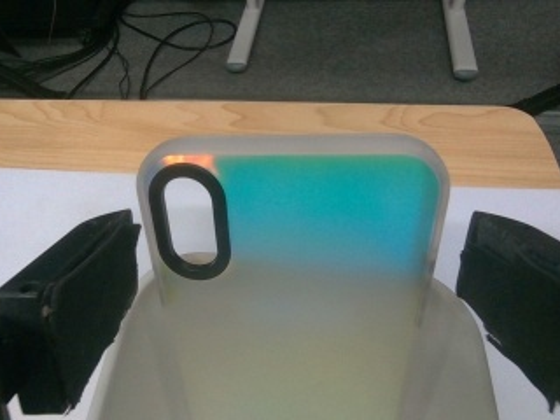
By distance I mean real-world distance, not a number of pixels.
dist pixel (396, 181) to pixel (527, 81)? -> 4.7 feet.
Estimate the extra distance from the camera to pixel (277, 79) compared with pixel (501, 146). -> 3.3 feet.
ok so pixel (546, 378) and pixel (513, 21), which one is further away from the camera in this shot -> Pixel (513, 21).
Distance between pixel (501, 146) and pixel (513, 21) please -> 4.8 feet.
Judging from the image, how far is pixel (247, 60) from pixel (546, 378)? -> 4.6 feet.
